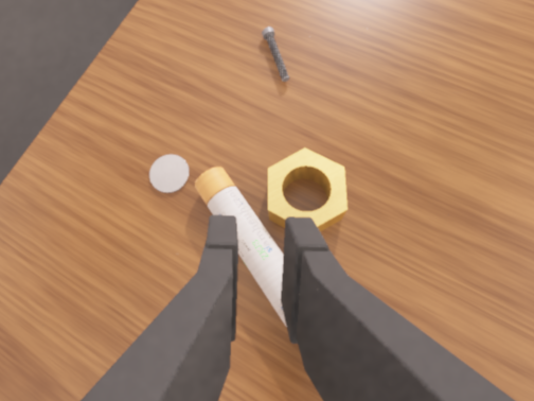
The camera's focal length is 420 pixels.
In the eye-in-hand camera, the up/down gap between the gripper's aim and the bolt is 6 centimeters up.
Right now, the coin is 14 centimeters from the gripper tips.
The left/right displacement of the bolt relative to the tool tip is 2 centimeters to the right.
